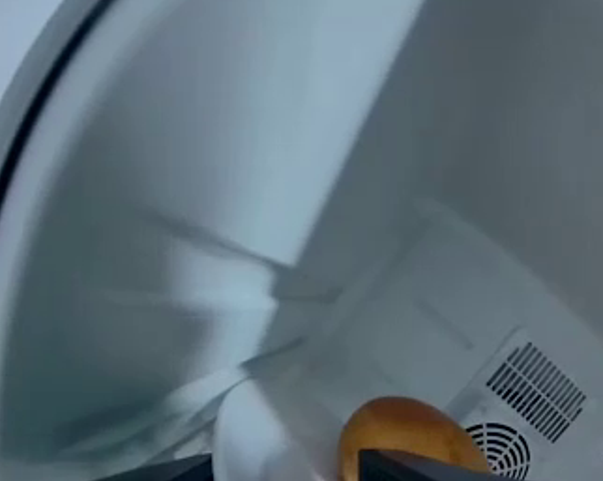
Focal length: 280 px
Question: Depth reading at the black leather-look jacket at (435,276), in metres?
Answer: Not in the image.

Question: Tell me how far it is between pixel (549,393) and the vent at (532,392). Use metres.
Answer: 0.015

